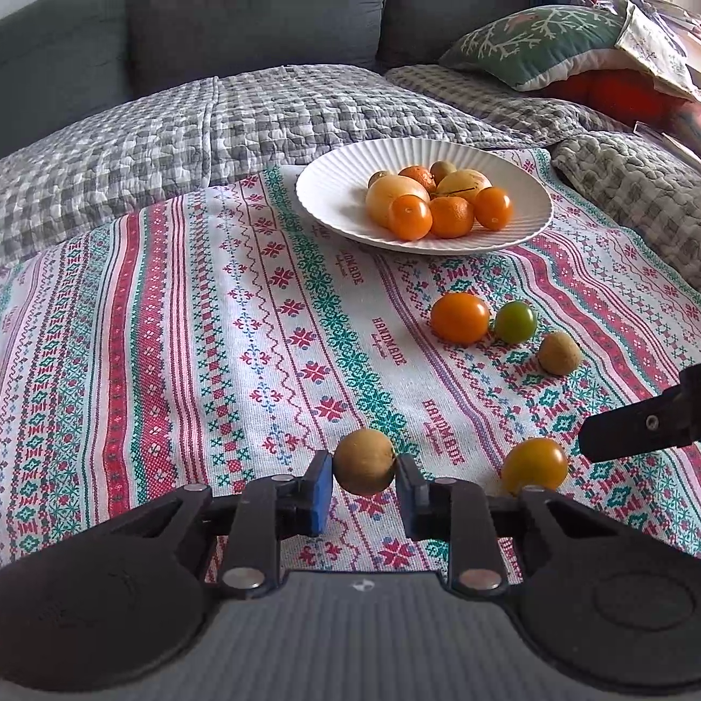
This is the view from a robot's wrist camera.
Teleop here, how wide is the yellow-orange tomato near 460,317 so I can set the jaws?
36 mm.
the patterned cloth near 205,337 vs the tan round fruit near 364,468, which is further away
The patterned cloth.
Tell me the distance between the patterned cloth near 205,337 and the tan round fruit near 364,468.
144 mm.
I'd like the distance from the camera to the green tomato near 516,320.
230 mm.
